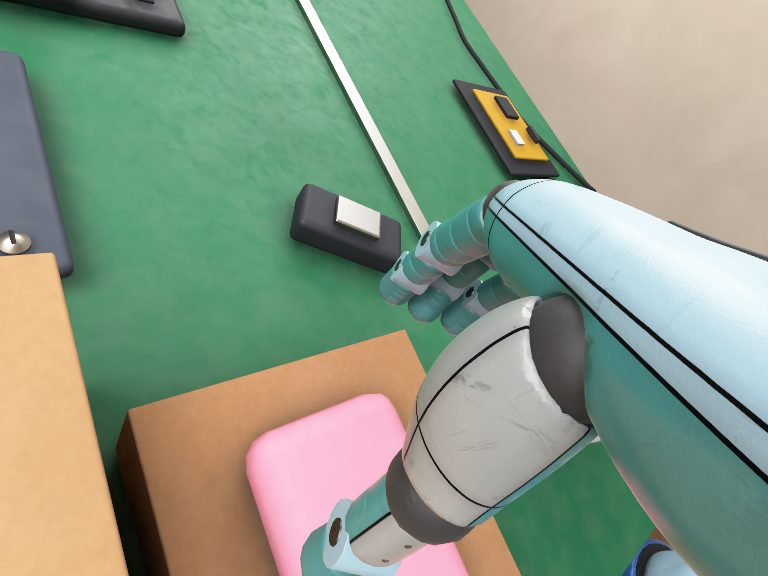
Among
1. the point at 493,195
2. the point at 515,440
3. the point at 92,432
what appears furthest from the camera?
the point at 92,432

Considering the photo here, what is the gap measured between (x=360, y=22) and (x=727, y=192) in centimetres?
151.7

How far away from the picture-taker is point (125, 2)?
60.5 centimetres

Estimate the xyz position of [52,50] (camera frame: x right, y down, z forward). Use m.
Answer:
(-0.412, -0.295, 0.539)

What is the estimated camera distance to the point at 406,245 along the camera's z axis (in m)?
0.711

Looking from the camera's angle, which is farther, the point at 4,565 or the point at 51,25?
the point at 51,25

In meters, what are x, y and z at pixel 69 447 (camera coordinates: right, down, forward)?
(-0.137, 0.069, 0.188)

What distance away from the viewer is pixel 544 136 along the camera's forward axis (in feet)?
4.144

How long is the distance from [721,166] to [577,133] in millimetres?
596

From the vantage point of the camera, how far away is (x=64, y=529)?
0.175 metres

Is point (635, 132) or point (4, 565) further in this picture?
point (635, 132)

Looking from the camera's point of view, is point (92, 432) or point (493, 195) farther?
point (92, 432)

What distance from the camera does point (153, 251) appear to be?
18.99 inches

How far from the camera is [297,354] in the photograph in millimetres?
513

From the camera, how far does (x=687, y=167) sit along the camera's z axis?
1725 millimetres

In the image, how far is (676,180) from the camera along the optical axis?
175.9 cm

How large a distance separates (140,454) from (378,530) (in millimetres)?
233

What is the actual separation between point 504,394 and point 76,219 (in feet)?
1.691

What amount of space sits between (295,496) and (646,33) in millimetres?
2194

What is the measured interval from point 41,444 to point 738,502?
0.233 m

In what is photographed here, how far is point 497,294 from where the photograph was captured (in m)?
0.215

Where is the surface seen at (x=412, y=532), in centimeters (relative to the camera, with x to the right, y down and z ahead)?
(0.7, 6.2, 10.9)

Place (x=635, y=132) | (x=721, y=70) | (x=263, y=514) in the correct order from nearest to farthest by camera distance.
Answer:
(x=263, y=514) → (x=721, y=70) → (x=635, y=132)
